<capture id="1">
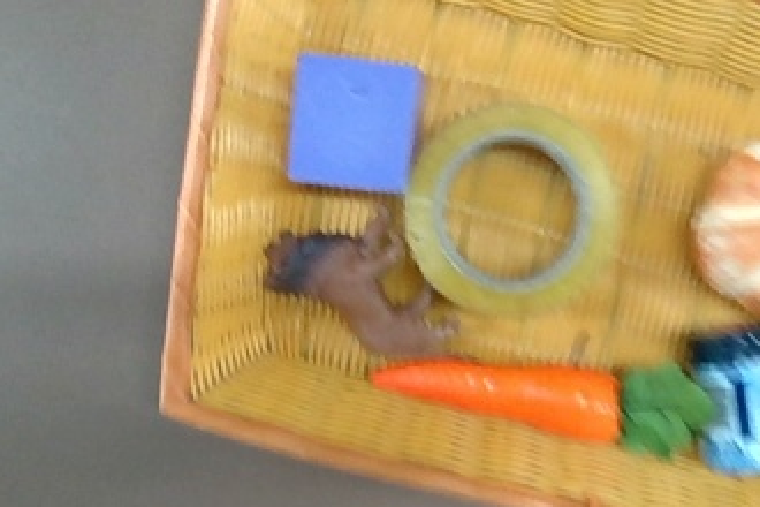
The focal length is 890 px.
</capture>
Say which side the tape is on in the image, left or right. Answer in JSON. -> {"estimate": "right"}
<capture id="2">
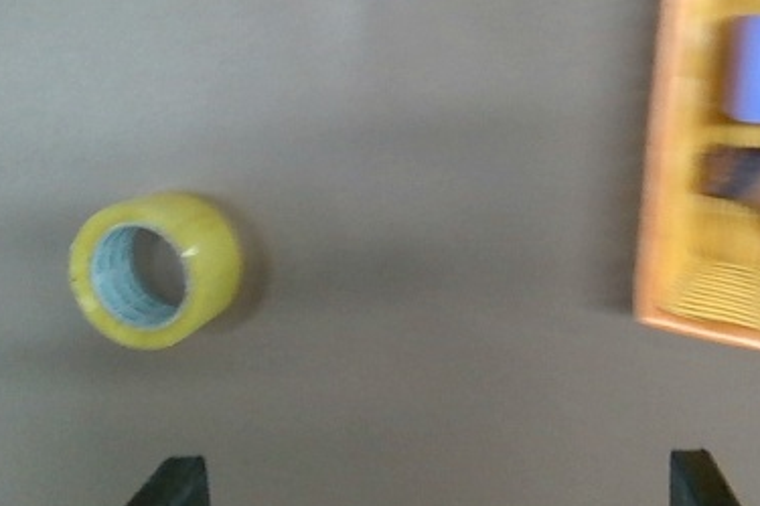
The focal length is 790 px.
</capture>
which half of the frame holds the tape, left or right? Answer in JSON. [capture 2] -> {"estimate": "left"}
